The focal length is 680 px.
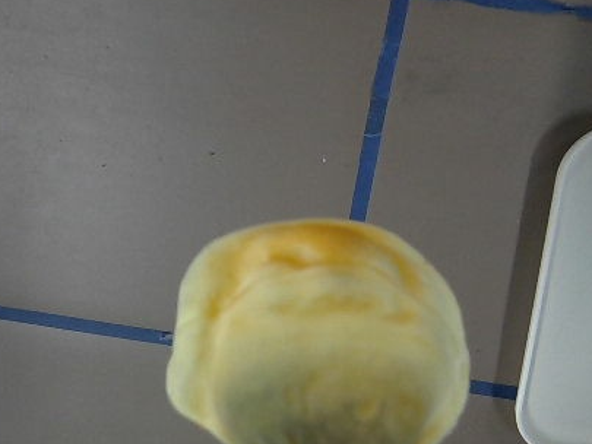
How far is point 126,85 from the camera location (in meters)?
0.397

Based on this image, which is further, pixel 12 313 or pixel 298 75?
pixel 12 313

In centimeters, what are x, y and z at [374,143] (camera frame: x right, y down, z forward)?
(4.7, -4.6, 40.6)

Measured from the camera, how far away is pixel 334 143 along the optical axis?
40.6 cm

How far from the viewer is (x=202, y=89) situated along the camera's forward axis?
1.304 feet

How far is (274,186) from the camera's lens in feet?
1.361

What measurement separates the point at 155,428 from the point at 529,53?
0.340 metres

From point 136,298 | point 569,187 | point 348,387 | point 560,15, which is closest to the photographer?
point 348,387

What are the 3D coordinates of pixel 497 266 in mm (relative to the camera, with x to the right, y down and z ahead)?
(125, 28, 428)

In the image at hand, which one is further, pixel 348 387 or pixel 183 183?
pixel 183 183

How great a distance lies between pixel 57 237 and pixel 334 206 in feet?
0.579

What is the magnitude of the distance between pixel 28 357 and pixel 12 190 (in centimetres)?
11.8

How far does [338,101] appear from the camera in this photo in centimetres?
39.9

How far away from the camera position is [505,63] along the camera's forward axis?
391mm

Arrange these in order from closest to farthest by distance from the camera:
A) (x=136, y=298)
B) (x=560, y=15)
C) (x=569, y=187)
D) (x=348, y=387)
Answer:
(x=348, y=387), (x=560, y=15), (x=569, y=187), (x=136, y=298)

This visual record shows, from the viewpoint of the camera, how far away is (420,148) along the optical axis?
0.406m

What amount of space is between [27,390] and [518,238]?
1.120 feet

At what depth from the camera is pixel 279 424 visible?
0.411ft

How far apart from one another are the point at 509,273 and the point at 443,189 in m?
0.070

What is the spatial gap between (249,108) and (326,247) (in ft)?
0.920

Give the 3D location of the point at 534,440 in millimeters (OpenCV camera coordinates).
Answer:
(156, 144, 454)

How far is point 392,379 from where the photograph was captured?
0.123 meters

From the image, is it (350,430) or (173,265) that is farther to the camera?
(173,265)
